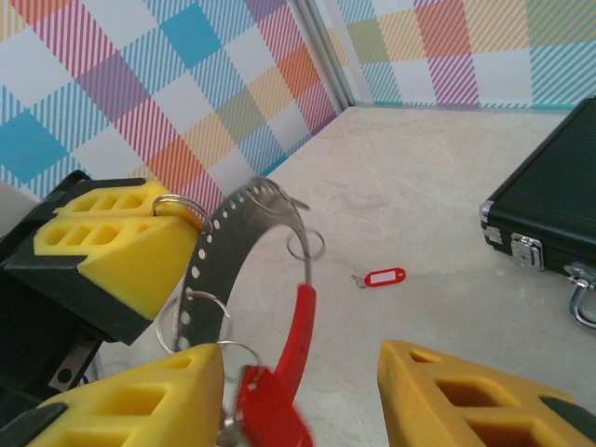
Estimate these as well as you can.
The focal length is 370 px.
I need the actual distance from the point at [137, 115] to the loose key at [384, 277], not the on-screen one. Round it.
21 inches
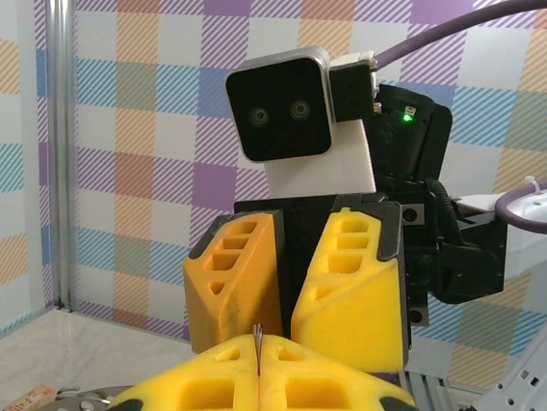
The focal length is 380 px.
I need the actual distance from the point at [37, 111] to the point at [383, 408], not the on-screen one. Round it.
33 inches
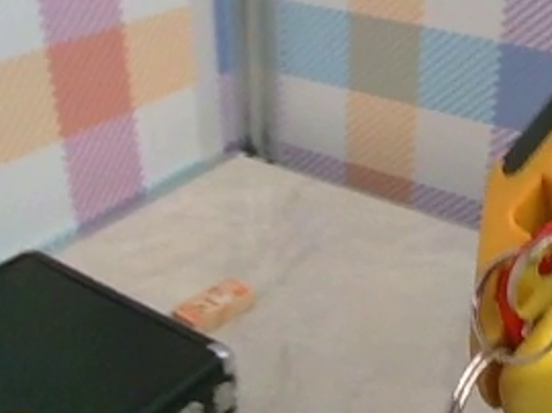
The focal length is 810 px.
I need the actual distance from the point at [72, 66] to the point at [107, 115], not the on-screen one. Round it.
3 inches
